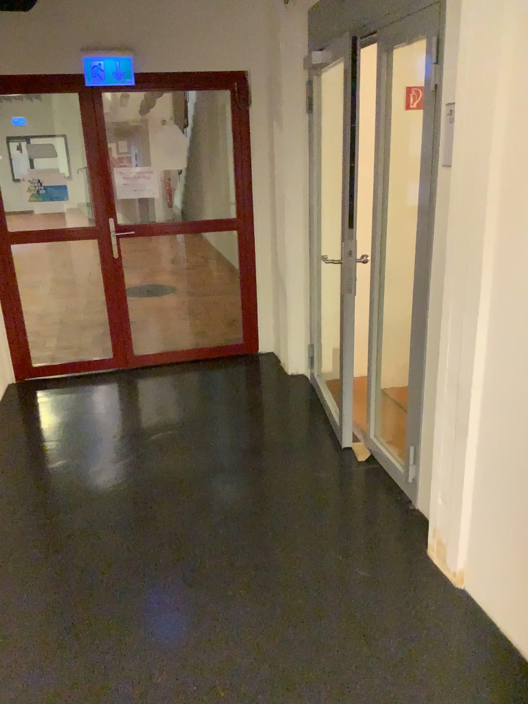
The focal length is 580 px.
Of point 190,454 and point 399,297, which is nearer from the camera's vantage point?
point 399,297

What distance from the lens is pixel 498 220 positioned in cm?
169

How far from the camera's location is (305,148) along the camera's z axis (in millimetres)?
3641

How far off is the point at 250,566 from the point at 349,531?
0.47 meters

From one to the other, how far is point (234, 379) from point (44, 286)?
1.57 metres

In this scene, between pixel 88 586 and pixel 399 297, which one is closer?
pixel 88 586

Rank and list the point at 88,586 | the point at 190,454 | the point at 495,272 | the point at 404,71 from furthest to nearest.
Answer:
1. the point at 190,454
2. the point at 404,71
3. the point at 88,586
4. the point at 495,272

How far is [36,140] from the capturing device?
3.95 m

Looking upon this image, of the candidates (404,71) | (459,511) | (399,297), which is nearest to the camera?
(459,511)

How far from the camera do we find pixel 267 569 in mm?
2324

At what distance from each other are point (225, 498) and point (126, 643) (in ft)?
3.03

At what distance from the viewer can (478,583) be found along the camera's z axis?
2.04 metres

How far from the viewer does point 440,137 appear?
211 cm

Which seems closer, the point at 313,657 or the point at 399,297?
the point at 313,657

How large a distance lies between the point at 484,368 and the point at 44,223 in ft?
10.8

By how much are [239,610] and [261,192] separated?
3051 mm

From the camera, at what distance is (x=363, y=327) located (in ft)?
9.92

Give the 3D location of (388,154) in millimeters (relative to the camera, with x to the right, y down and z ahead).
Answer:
(603, -918, 2818)

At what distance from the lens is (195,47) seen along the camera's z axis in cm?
400

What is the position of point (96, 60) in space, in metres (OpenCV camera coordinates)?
(-1.08, -1.83, 3.77)

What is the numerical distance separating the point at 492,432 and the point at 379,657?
815mm

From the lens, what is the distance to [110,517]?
2.69 m

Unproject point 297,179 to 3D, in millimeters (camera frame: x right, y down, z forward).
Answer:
(228, -1106, 3900)
